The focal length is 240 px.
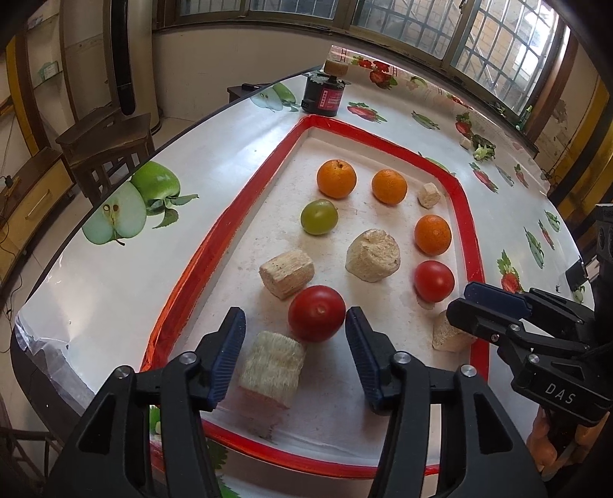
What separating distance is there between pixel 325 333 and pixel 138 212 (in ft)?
0.53

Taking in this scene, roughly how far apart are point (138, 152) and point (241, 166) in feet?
2.72

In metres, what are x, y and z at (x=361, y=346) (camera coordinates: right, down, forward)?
(0.028, 0.040, 0.091)

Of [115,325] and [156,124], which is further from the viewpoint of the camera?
[156,124]

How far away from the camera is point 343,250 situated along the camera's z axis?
0.18 metres

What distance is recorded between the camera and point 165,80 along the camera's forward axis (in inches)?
51.16

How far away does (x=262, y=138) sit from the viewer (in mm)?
247

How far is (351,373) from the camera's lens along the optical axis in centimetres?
12.8

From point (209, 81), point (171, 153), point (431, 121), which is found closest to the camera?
point (171, 153)

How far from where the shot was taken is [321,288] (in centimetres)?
11.9

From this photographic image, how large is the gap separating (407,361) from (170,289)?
13.9 centimetres

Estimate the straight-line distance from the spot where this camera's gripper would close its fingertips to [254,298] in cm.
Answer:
2.9

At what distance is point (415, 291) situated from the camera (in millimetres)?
168

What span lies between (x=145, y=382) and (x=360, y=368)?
3.44 inches

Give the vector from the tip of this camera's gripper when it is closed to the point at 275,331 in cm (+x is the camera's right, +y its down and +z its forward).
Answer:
(-1.1, 1.4, 0.5)

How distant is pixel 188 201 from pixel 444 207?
27.8cm

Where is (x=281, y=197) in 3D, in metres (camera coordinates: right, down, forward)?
(-0.011, -0.046, 0.198)

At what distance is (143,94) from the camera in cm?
119.0

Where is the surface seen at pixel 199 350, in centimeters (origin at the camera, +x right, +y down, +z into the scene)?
(-3.8, 4.0, 8.3)

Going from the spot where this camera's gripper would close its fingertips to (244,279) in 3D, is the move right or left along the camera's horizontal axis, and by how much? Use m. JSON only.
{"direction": "left", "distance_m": 0.033}

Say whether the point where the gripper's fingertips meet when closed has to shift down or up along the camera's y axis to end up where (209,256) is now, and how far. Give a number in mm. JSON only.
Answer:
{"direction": "up", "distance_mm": 32}

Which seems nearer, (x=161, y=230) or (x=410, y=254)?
(x=161, y=230)

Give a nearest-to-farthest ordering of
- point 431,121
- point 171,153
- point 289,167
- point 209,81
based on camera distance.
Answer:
1. point 171,153
2. point 289,167
3. point 431,121
4. point 209,81

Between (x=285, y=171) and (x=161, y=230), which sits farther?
(x=285, y=171)

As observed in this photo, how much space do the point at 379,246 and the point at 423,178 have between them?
0.17 m

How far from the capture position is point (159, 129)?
152.4cm

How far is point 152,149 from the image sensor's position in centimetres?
87.7
